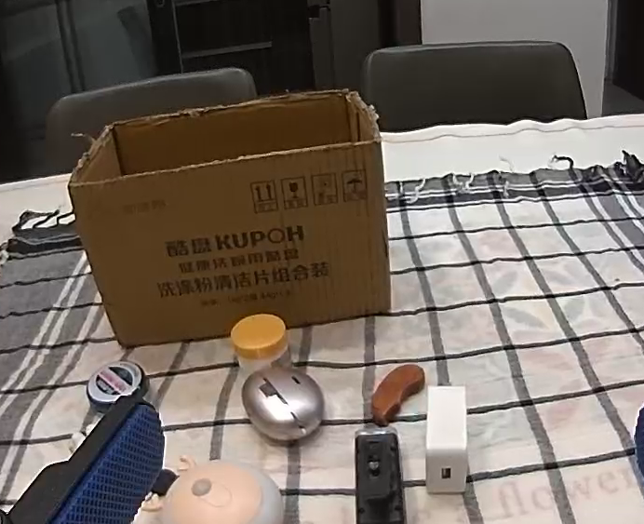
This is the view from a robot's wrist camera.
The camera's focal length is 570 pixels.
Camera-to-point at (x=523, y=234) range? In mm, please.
551 millimetres
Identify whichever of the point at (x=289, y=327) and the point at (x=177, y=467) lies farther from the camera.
The point at (x=289, y=327)
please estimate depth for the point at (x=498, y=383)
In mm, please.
383 millimetres
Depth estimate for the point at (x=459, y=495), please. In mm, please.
311 millimetres
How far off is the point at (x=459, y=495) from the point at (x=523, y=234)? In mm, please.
316 millimetres
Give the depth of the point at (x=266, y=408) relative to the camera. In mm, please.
359 millimetres
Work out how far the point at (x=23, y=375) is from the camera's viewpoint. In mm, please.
447 millimetres
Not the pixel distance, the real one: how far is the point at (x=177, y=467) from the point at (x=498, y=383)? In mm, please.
224 millimetres
